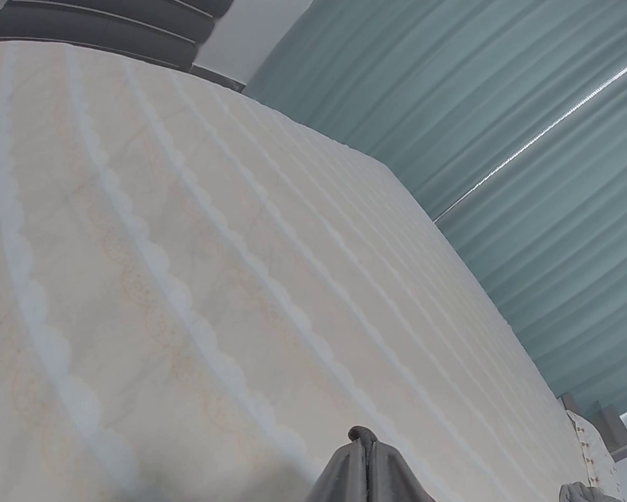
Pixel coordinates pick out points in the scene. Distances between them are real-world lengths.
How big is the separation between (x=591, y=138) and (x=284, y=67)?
77.88 inches

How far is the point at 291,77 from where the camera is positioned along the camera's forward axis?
74.03 inches

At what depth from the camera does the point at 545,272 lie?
3.777 feet

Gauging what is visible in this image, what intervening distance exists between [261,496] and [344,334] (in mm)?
156

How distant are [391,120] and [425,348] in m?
1.519

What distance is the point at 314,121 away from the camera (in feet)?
5.906

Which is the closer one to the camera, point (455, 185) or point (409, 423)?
point (409, 423)

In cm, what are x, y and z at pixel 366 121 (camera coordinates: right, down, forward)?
(28.7, -78.3, 160.5)

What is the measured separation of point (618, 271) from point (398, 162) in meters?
1.378

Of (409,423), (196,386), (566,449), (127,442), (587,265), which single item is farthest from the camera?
(587,265)

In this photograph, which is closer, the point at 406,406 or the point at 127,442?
the point at 127,442

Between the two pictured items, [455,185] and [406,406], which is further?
[455,185]

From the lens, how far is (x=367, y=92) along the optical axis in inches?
62.43

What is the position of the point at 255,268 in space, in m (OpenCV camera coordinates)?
(-0.048, 0.013, 0.232)

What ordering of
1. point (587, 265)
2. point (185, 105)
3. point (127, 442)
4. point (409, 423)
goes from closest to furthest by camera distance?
point (127, 442), point (409, 423), point (185, 105), point (587, 265)

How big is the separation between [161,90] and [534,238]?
1.578 metres

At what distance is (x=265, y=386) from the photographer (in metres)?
0.162

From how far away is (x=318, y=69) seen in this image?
5.752ft

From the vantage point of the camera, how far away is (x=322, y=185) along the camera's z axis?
1.558 feet

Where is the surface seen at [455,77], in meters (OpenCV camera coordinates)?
(0.720, -0.992, 1.304)

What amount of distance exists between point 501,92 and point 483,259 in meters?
0.918

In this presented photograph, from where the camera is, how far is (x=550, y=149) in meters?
1.089

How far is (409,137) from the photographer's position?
4.843 ft
